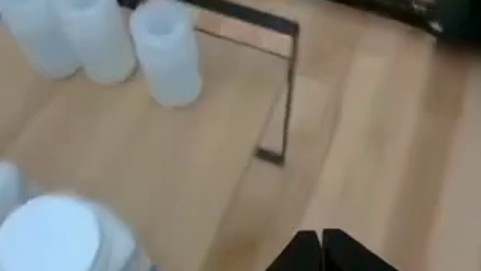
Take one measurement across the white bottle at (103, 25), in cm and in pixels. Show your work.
True span: about 3.4 cm
Opposite edges: (68, 40), (123, 18)
Span in pixels = sqrt((123 - 68)^2 + (40 - 18)^2) = 59 px
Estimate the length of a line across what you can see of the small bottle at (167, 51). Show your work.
True span: about 3.3 cm
Opposite edges: (138, 58), (197, 45)
Span in pixels = sqrt((197 - 138)^2 + (58 - 45)^2) = 60 px
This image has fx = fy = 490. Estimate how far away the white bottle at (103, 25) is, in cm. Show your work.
Depth = focal length * true span / span in pixels = 490 * 3.4 / 59 = 28.2 cm
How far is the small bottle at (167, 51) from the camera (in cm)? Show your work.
Depth = focal length * true span / span in pixels = 490 * 3.3 / 60 = 26.9 cm
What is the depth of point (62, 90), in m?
0.306
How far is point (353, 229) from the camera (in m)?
0.431
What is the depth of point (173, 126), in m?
0.298
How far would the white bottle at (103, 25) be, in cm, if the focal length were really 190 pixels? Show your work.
Depth = focal length * true span / span in pixels = 190 * 3.4 / 59 = 10.9 cm
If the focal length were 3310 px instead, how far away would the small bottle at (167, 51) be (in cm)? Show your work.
Depth = focal length * true span / span in pixels = 3310 * 3.3 / 60 = 182.1 cm
